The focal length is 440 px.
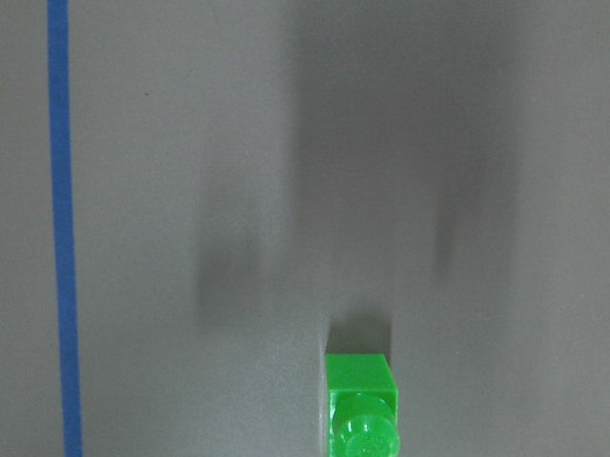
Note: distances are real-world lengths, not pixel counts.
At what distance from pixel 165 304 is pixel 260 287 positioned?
51 millimetres

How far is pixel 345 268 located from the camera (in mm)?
227

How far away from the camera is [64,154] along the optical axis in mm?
219

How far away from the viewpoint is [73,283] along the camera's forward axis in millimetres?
228

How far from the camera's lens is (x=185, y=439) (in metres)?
0.240

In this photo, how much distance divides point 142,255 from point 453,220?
0.159 meters

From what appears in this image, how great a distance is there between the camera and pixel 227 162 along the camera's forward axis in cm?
21.9

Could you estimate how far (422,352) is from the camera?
0.233 metres

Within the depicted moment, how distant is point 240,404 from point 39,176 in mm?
157

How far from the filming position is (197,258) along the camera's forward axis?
0.226 m

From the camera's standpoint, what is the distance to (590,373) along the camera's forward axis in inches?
9.23

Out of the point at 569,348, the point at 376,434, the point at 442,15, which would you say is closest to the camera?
the point at 376,434

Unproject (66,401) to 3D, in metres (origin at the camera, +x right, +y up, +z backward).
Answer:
(-0.130, -0.094, -0.237)

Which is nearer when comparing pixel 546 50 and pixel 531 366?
pixel 546 50

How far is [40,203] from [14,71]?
65mm

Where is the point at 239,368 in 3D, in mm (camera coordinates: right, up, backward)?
(-35, -76, -235)

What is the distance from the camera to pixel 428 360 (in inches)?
9.19

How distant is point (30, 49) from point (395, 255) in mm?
206

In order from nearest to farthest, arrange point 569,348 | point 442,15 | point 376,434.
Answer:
1. point 376,434
2. point 442,15
3. point 569,348

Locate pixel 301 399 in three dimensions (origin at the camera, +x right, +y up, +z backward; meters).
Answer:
(-0.002, -0.093, -0.237)

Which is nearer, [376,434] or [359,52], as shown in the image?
[376,434]

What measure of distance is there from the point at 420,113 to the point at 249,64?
3.42 inches

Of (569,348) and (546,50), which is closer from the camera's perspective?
(546,50)
